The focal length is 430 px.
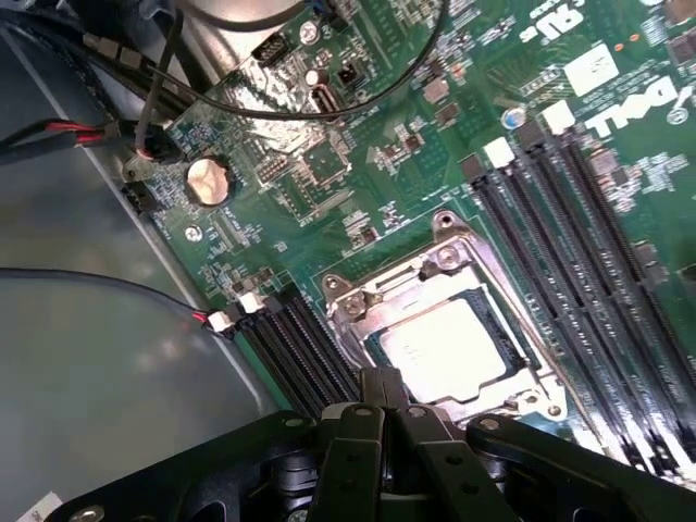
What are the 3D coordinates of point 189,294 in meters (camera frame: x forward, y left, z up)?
(0.208, 0.077, -0.014)

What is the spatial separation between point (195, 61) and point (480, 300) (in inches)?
6.49

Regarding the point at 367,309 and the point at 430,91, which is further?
the point at 367,309

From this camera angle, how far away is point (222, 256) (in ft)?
0.669

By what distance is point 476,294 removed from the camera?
173mm

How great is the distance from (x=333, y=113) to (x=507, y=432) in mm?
112

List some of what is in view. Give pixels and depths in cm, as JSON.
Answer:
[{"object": "cpu", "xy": [443, 350], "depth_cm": 18.1}]

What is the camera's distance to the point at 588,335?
0.551 feet

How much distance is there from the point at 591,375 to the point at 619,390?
13 millimetres

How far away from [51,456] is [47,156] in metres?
0.120

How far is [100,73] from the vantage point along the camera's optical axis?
208 millimetres

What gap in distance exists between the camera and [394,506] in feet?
0.254

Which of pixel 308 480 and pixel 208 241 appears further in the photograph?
pixel 208 241

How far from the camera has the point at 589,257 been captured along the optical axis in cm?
15.9

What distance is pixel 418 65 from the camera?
0.144m

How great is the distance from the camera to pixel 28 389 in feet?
0.434

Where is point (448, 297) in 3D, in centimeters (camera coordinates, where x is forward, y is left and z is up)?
(17.3, -4.1, -1.3)

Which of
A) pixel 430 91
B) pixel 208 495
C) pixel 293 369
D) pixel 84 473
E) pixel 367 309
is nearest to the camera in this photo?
pixel 208 495
